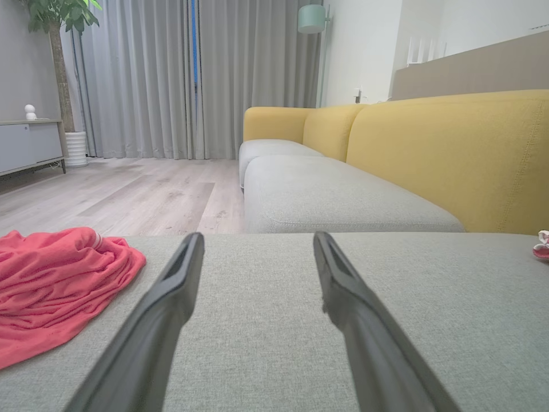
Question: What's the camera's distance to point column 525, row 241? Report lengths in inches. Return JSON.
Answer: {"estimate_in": 21.2}

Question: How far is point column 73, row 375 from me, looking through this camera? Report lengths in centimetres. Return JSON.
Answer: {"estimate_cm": 20.5}

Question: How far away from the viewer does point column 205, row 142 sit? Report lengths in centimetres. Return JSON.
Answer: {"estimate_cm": 367.8}

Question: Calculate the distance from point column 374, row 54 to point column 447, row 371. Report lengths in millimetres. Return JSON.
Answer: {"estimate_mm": 2323}

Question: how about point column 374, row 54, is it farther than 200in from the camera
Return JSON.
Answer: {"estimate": false}

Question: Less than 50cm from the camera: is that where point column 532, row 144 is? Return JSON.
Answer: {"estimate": false}

